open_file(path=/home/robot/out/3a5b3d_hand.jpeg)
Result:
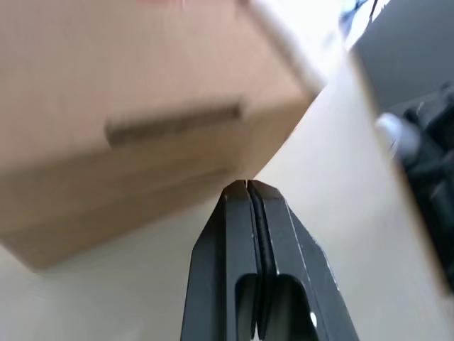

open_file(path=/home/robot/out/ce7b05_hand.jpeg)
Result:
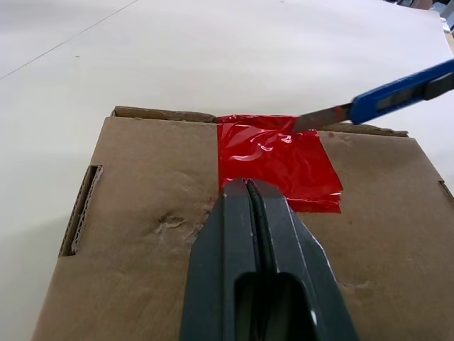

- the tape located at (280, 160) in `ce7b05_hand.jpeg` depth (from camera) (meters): 0.124
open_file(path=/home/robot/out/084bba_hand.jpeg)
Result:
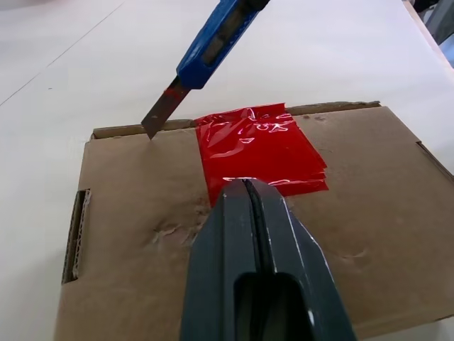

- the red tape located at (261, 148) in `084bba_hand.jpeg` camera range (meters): 0.125
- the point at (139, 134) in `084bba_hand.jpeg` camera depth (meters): 0.135
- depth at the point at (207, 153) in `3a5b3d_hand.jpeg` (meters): 0.078
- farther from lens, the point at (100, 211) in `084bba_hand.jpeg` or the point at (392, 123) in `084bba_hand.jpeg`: point at (392, 123) in `084bba_hand.jpeg`
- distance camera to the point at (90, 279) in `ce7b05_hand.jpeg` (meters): 0.082
